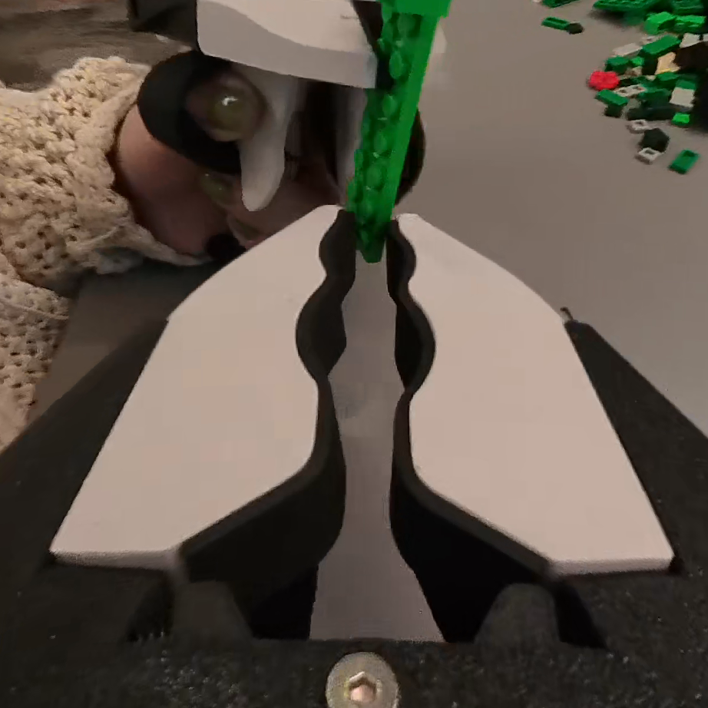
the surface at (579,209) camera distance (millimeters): 277
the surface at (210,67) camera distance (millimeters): 154
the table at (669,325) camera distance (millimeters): 236
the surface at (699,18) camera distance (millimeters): 350
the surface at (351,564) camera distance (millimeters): 199
